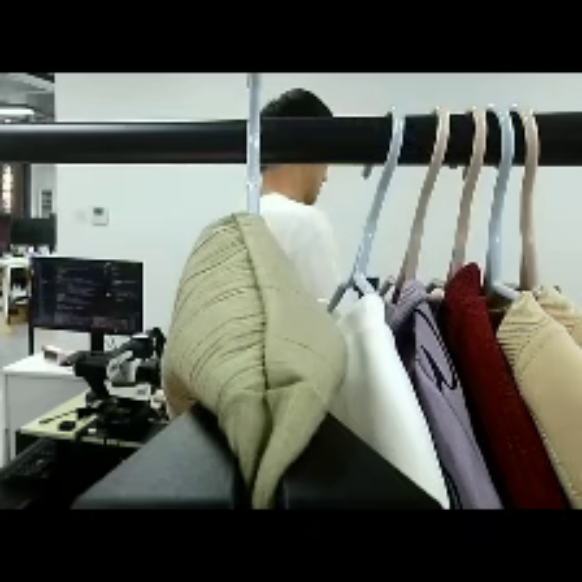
From where the camera sits, does pixel (x=123, y=268) lie nearer than pixel (x=128, y=128)? Answer yes or no.
Answer:
no
Give the depth of pixel (x=97, y=245) relative to the camera.
Answer:
13.4 ft
Give me the depth of pixel (x=159, y=263).
Answer:
13.2 ft
Would you say pixel (x=177, y=128) sits under 0.6 ft away from the camera? Answer yes or no.
Answer:
no
Would you say pixel (x=177, y=113) lies more than 20 ft from where the camera is? Answer yes or no.
Answer:
no
Give me the range from the camera to pixel (x=40, y=268).
Answer:
13.7 ft
